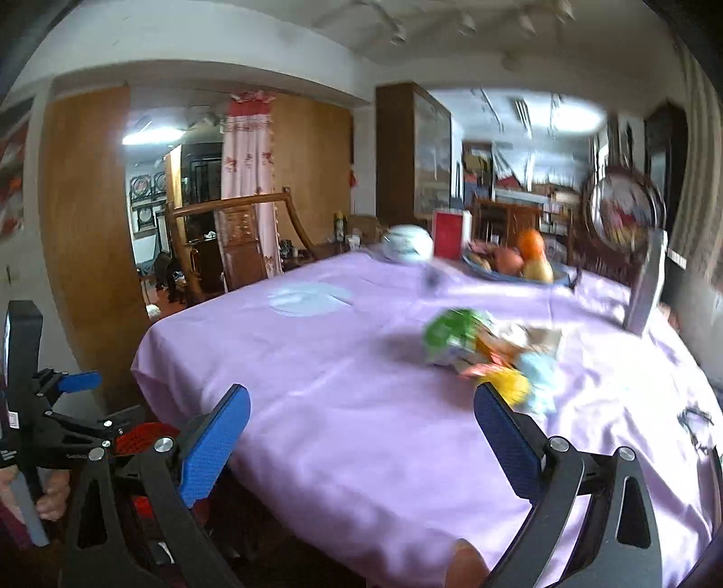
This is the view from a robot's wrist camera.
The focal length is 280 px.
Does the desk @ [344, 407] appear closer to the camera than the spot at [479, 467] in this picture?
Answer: No.
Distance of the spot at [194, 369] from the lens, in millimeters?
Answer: Approximately 268 millimeters.
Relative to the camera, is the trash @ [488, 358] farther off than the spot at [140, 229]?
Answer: No.
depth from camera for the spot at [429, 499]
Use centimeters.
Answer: Approximately 15.3 centimeters.
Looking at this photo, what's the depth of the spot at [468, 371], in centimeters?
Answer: Approximately 23.9 centimeters.
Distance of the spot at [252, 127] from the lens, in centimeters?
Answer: Approximately 155.9 centimeters.
